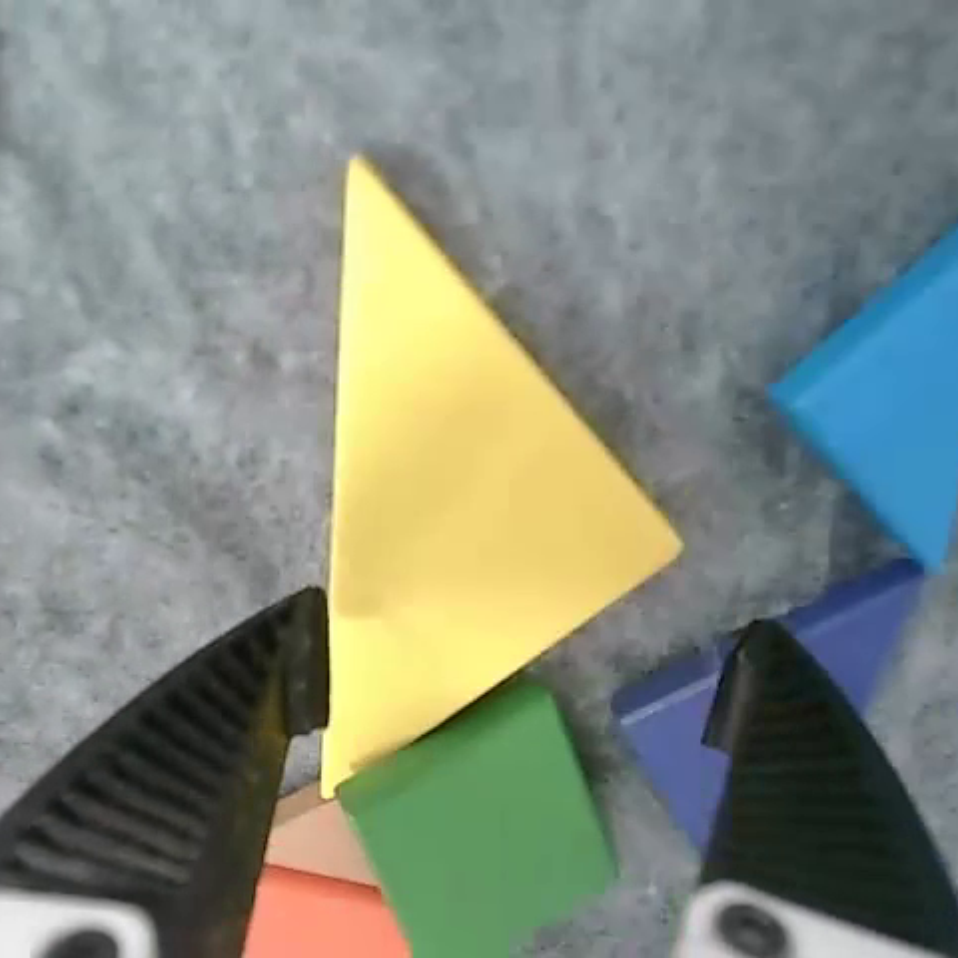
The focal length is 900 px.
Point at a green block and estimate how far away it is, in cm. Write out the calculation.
Pixel: (481, 829)
Edge pixels: (379, 883), (588, 782)
Size in the image = √((588 - 379)² + (883 - 782)²) = 232 px
Actual size ≈ 3.5 cm
Depth = focal length × actual size / size in the image = 900 × 3.5 / 232 = 13.6 cm
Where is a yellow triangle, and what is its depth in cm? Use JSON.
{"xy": [462, 499], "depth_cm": 12.4}
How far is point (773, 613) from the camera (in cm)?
13.7
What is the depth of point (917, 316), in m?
0.111
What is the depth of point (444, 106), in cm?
11.0
